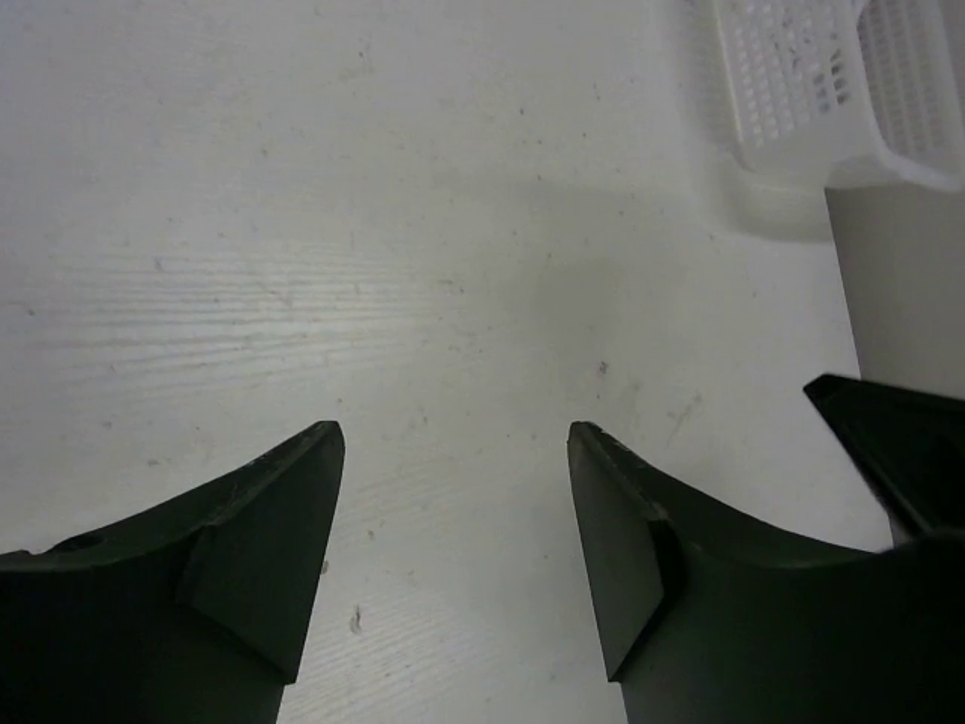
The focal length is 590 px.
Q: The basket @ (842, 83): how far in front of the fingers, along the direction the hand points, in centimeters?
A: 33.0 cm
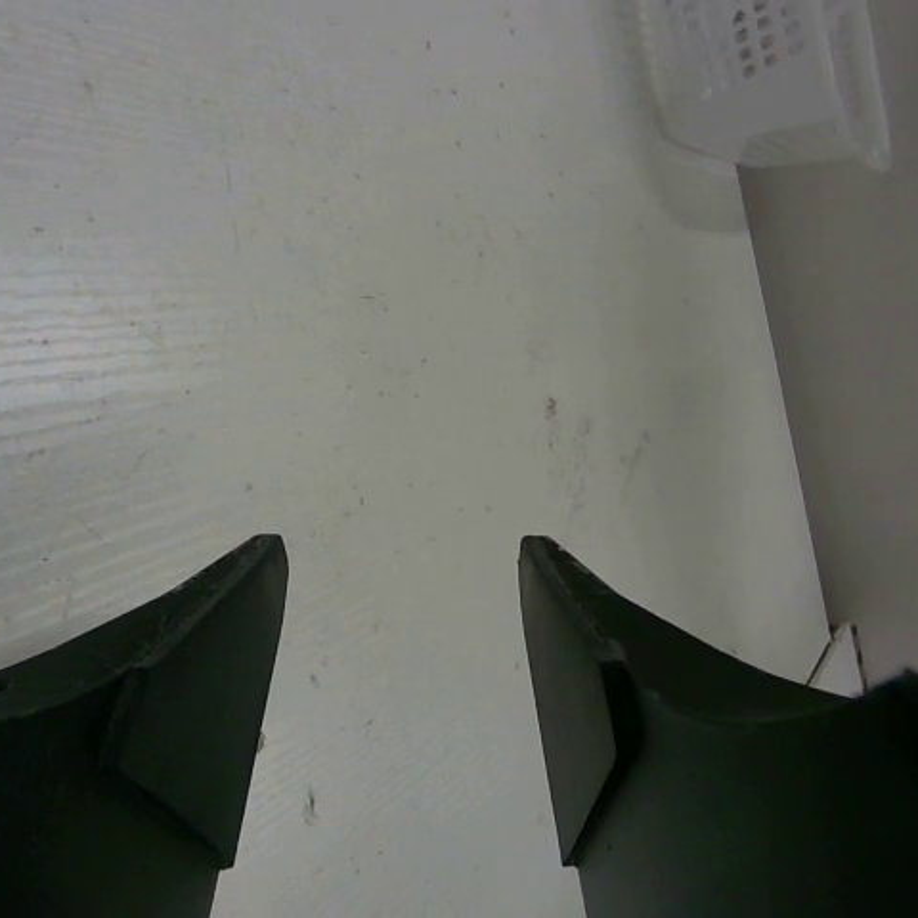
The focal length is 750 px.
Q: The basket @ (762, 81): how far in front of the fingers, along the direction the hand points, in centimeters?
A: 36.7 cm
